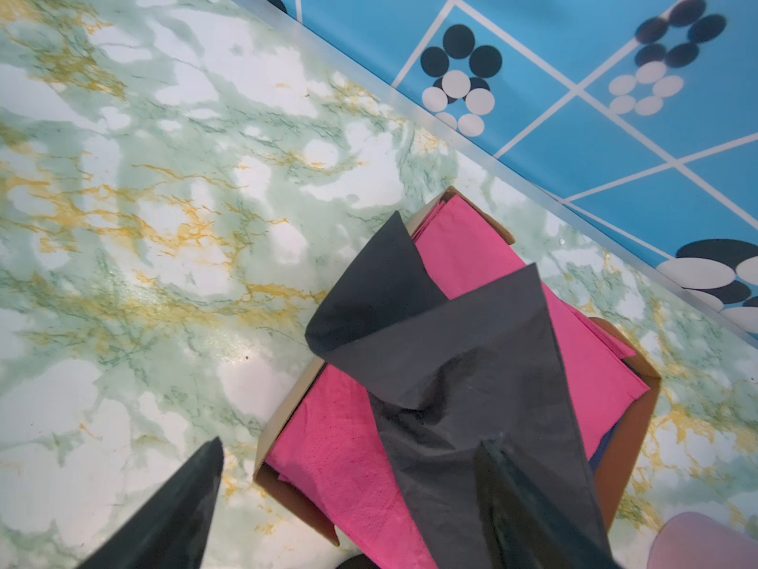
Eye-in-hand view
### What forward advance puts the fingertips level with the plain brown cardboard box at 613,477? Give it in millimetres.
~81 mm.

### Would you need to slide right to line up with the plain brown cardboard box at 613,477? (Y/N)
Y.

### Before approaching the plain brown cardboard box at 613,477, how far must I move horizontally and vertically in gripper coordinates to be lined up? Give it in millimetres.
192 mm right and 130 mm down.

